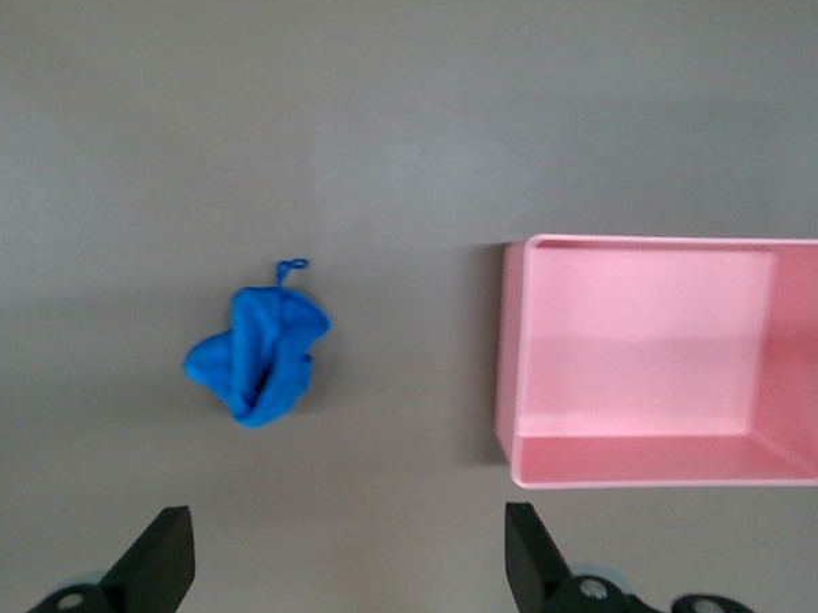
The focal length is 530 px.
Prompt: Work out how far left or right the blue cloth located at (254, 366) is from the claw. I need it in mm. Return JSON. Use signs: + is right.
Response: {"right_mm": -113}

